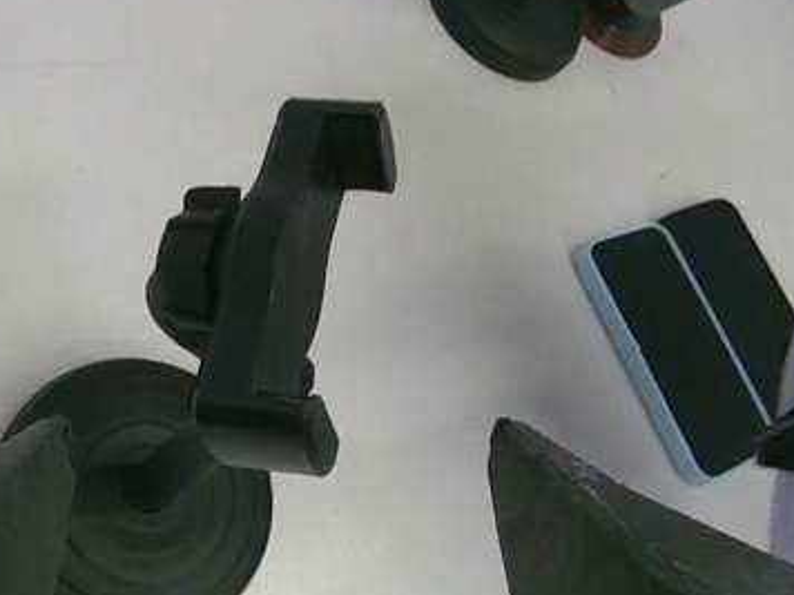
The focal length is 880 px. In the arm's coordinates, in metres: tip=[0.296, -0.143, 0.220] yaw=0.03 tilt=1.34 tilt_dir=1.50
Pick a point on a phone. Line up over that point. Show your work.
Phone: at (699, 330)
Where the gripper would land: (250, 462)
Gap right in the image ≈ 0.344 m
Gap up in the image ≈ 0.170 m
Image right, in the arm's axes = (cos(yaw), sin(yaw)) = (cos(0.03), sin(0.03)) = (1.000, 0.030)
Image up, in the arm's axes = (-sin(yaw), cos(yaw)) = (-0.030, 1.000)
Move = gap right · image right + gap up · image up = 0.344 · (1.000, 0.030) + 0.170 · (-0.030, 1.000) = (0.339, 0.180) m
Goal = tip + move = (0.296, -0.143) + (0.339, 0.180) = (0.635, 0.037) m
Length of the move = √(0.339² + 0.180²) = 0.384 m
Lined up to begin with (within 0.02 m)? 0.384 ≥ 0.02, so no
